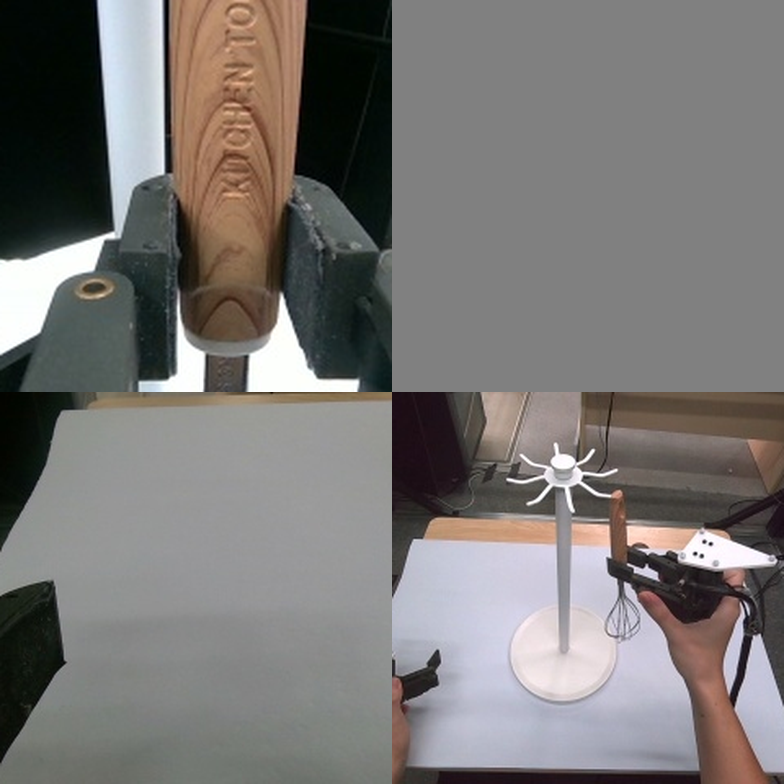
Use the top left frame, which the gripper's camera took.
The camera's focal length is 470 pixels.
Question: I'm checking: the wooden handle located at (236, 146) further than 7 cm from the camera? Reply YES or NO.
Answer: YES

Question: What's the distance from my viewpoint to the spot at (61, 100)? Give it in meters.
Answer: 1.224 m

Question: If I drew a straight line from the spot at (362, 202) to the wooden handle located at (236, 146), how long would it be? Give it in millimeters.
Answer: 1712 mm

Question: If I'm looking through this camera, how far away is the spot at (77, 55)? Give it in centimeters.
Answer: 120.2 cm

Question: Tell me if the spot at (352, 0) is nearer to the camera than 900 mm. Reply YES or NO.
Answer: NO

